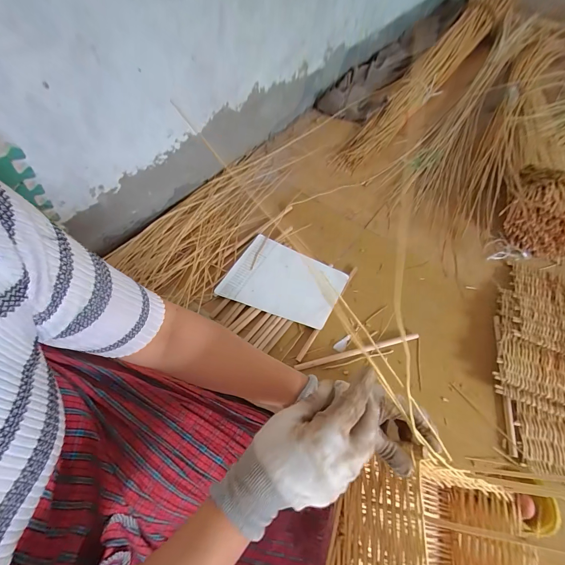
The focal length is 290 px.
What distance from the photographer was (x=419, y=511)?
1.072 ft

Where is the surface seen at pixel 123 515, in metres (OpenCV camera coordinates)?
(-0.196, 0.288, 0.361)

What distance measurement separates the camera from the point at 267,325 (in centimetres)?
86.6

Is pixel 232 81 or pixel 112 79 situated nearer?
pixel 112 79

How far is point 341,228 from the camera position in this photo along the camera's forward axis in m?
1.049

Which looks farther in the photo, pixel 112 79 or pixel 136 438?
pixel 112 79

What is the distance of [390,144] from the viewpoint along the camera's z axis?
1256 mm

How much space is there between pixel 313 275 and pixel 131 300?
2.240ft

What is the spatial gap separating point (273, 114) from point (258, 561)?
1336 mm

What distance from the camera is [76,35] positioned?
0.569 meters

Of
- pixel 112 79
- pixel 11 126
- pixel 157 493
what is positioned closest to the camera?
pixel 157 493

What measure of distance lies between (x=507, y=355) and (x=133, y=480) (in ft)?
2.884

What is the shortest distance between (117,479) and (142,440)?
0.155ft

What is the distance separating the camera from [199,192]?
1.075 m

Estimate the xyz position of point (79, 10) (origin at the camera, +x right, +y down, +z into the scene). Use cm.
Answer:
(-38.6, -51.8, 55.2)

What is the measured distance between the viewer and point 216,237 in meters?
0.984

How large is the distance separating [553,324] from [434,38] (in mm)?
1749

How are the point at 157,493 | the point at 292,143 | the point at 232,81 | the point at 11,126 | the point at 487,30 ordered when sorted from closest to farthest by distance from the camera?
the point at 157,493 < the point at 11,126 < the point at 232,81 < the point at 292,143 < the point at 487,30

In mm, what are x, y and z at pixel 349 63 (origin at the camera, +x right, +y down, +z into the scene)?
(331, -1086, 1436)

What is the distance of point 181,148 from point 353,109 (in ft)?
2.832

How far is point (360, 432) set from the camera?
0.876 feet

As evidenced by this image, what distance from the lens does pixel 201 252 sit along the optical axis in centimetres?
96.9

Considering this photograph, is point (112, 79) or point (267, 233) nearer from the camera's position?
point (112, 79)
